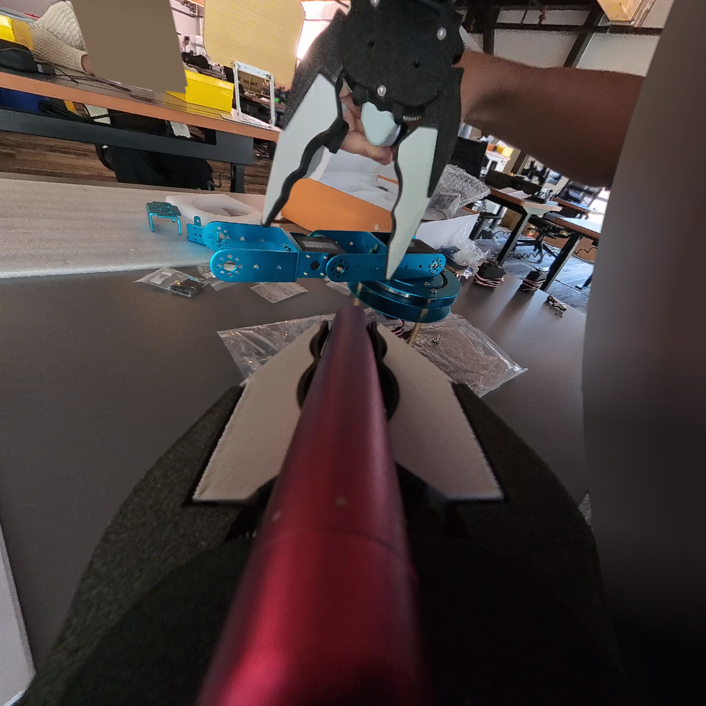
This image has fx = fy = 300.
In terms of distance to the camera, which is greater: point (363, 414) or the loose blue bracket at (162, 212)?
the loose blue bracket at (162, 212)
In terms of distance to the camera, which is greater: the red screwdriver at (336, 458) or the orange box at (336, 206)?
the orange box
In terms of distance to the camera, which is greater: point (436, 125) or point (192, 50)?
point (192, 50)
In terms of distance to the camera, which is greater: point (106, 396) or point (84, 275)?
point (84, 275)
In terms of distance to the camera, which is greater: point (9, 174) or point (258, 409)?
point (9, 174)
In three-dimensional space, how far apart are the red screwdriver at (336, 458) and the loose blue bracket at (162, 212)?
about 46.6 cm
